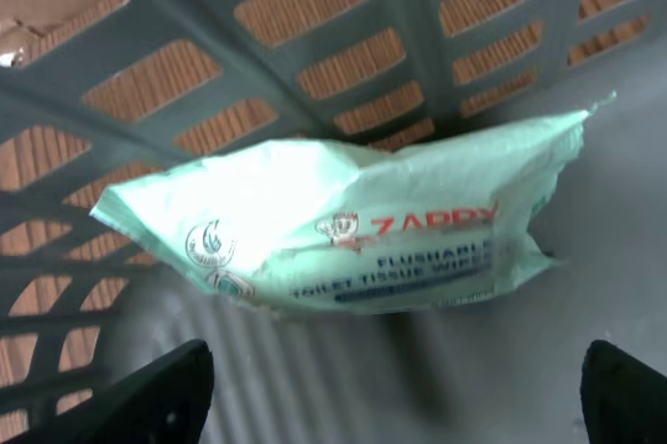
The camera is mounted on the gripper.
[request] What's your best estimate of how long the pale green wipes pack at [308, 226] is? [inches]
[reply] 4.5 in
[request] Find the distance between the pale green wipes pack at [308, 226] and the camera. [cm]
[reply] 10.9 cm
